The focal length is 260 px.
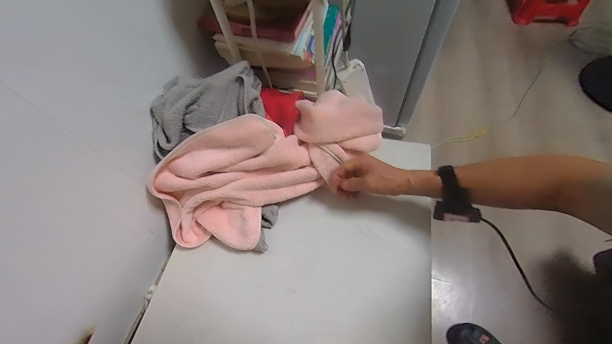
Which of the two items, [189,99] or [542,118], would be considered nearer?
[189,99]

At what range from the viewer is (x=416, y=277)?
476 mm

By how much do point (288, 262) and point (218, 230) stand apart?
0.491 feet

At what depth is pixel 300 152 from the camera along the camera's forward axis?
19.74 inches

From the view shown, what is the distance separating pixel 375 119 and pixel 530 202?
0.267 m

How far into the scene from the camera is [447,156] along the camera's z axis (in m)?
1.214

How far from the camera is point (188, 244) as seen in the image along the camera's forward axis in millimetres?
527

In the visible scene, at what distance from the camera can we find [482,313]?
83.1 cm

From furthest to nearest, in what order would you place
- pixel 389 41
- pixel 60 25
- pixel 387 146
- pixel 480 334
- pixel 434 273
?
pixel 389 41 > pixel 434 273 > pixel 480 334 > pixel 387 146 > pixel 60 25

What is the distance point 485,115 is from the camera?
4.205 ft

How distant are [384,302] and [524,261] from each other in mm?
690

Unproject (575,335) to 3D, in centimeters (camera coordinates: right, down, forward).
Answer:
(78.0, 47.3, 74.9)

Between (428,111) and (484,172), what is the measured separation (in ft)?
3.348

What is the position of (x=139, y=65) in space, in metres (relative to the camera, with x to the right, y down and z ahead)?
(-0.306, -0.196, 0.476)

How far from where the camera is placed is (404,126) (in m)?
1.148

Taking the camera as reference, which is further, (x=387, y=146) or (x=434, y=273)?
(x=434, y=273)

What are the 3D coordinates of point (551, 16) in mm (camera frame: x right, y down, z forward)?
(1564, -992, 1649)

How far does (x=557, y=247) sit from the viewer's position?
2.626ft

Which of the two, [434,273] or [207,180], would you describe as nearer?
[207,180]

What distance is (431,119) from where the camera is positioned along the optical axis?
1.303m

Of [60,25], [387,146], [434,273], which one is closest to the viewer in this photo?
[60,25]

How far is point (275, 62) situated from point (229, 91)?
143 mm

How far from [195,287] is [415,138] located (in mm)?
1246
